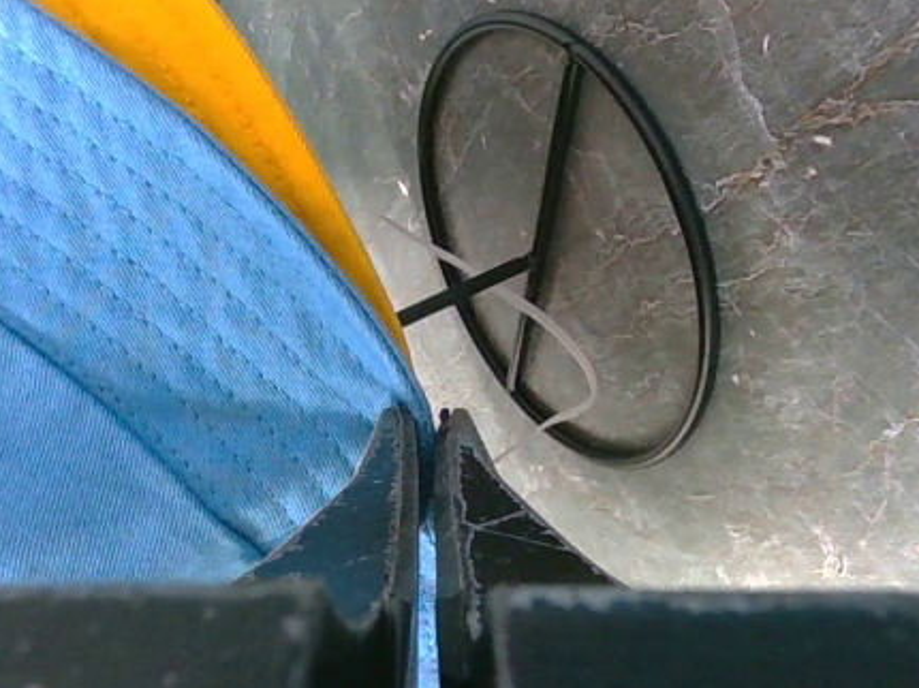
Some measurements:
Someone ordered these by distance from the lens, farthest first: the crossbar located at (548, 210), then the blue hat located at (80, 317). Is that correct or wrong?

correct

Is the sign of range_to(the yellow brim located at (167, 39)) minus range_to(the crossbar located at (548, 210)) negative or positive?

negative

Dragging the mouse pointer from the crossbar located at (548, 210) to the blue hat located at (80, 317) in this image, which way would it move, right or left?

left

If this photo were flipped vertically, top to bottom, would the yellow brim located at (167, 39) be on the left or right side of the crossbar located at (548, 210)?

left

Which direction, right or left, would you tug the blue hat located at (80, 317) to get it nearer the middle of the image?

right

